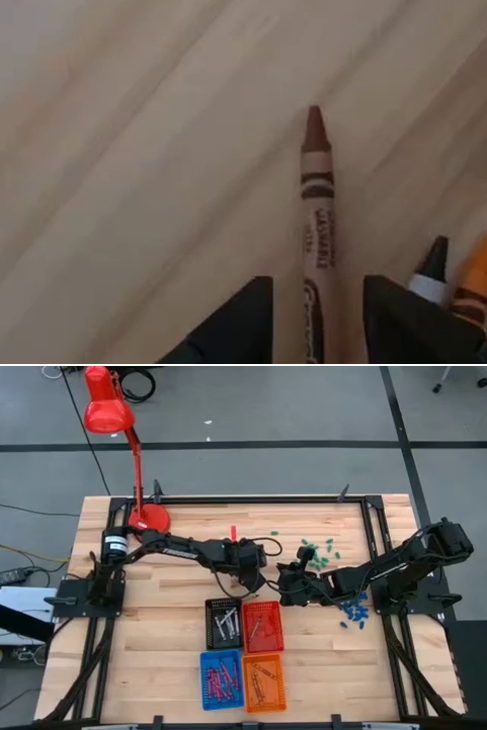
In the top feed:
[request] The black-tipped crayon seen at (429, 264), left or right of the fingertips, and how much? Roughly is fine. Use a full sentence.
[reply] For the fingers to line up with the black-tipped crayon seen at (429, 264), the hand should shift 3 cm right.
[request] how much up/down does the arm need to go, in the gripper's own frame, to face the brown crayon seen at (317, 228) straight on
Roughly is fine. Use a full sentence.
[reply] From the hand camera's perspective, the brown crayon seen at (317, 228) is offset from the gripper centerline by 1 cm up.
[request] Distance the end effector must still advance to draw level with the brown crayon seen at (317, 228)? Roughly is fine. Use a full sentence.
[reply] The forward offset of the brown crayon seen at (317, 228) from the gripper's fingertips along the approach axis is 2 cm.
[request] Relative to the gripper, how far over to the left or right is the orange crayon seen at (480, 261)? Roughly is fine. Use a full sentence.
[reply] The off-center distance of the orange crayon seen at (480, 261) from the gripper centerline is 4 cm right.
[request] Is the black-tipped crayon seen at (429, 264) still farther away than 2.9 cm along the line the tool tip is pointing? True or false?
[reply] false
